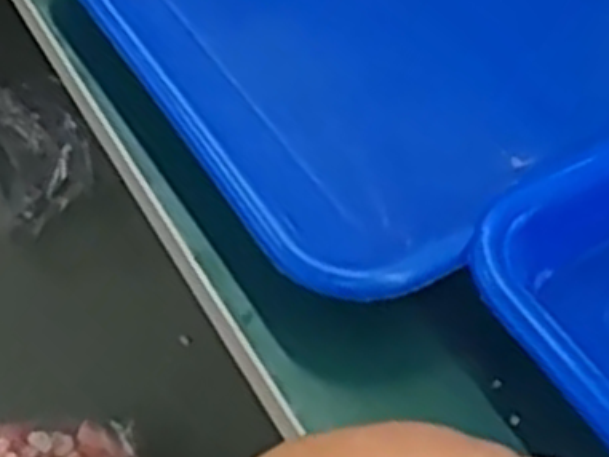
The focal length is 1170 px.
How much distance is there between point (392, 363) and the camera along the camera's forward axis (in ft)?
1.184

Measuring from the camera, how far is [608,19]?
0.449 meters

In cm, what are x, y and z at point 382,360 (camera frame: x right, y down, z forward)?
(2.4, 4.0, 36.1)

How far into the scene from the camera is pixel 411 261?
1.103ft

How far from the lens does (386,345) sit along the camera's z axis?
0.362 meters

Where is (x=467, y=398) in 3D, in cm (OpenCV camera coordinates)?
(4.9, 5.1, 36.0)

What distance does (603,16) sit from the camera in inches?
17.68

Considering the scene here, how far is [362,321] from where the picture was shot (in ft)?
1.191

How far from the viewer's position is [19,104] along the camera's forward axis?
1.353m

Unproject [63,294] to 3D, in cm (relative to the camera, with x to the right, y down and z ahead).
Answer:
(-30.2, 8.3, 145.2)

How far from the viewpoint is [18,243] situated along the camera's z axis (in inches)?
53.57

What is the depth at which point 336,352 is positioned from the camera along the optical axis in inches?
14.08
